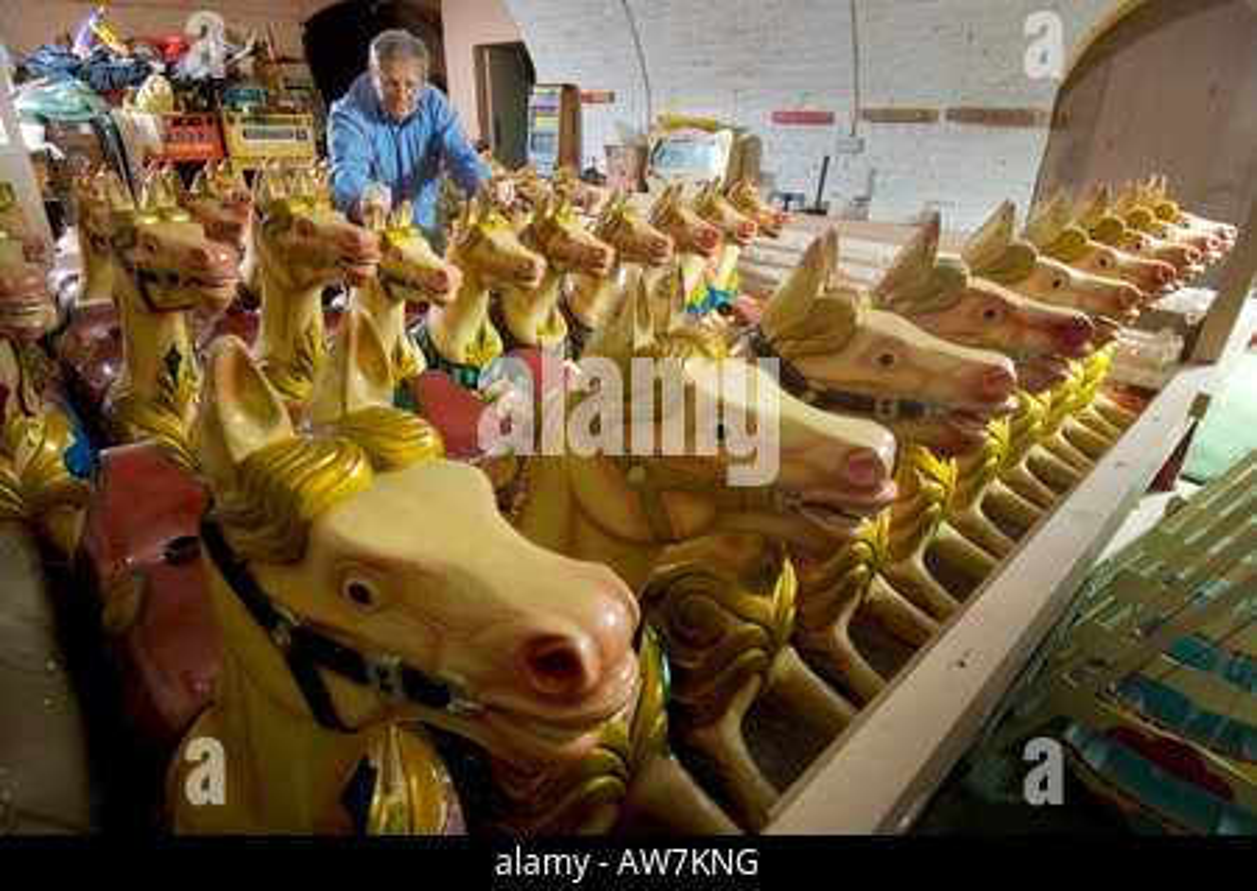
Say how far point (x=300, y=671) is from the yellow painted horse at (x=375, y=610).
=> 134 mm
Please compare the cream painted horse at (x=666, y=515) and the yellow painted horse at (x=375, y=610) and say which is nearer to the camera.
=> The yellow painted horse
How long would a straight line from point (x=529, y=666) to the cream painted horse at (x=666, y=515) be?
=> 500 mm
Can you tell if point (x=682, y=398) is more than 2000 mm away from the camera? Answer yes or no.
=> No
i need the depth for point (x=300, y=671)
=> 916 mm
I'd like the distance from the camera to point (x=434, y=691).
=> 861 mm
Let me check the distance from point (x=682, y=398) to point (x=434, y=691).
=> 556 mm
distance camera point (x=529, y=666)
=> 803 mm
